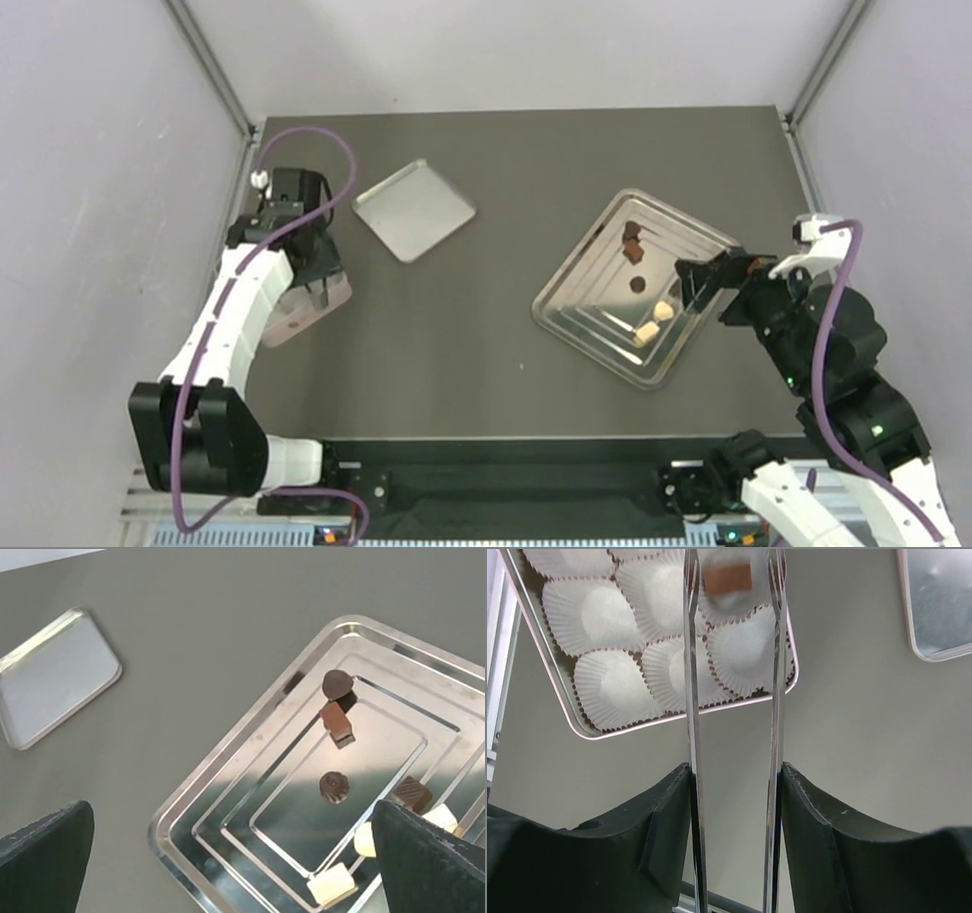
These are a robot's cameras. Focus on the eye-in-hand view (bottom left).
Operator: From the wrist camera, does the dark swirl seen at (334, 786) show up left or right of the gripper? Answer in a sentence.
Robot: From the hand's current position, the dark swirl seen at (334, 786) is to the right.
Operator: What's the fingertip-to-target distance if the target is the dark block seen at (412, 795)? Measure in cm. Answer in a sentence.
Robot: The distance from the fingertips to the dark block seen at (412, 795) is 31.0 cm.
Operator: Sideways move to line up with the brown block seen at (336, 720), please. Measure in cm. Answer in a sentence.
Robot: Taken left-right from the claw, the brown block seen at (336, 720) is located 9.9 cm right.
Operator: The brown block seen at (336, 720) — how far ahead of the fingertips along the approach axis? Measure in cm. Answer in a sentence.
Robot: To be level with the brown block seen at (336, 720), the gripper must still advance 24.3 cm.
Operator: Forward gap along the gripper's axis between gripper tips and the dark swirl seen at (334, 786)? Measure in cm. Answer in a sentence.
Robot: Moving straight along its axis, the tool tip reaches the level of the dark swirl seen at (334, 786) after 17.7 cm.
